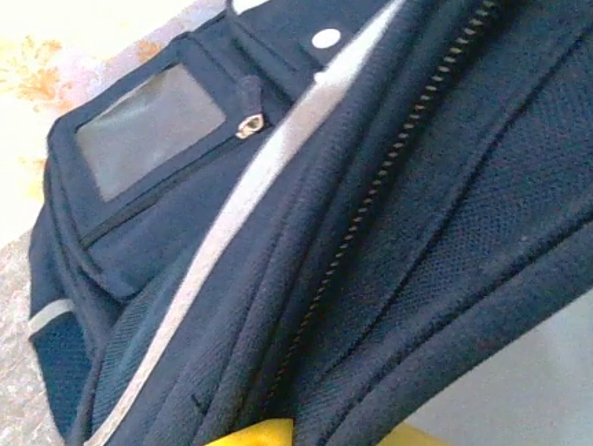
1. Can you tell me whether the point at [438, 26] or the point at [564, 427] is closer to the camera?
The point at [438, 26]
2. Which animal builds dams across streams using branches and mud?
Beavers build dams out of branches and mud.
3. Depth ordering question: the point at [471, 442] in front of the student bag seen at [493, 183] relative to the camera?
No
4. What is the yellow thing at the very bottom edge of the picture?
Probably the gripper's fingers
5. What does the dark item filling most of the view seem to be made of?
Woven fabric
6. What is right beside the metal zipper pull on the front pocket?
A clear window panel
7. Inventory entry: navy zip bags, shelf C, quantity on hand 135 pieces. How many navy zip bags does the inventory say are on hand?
The inventory lists 135 pieces on hand.
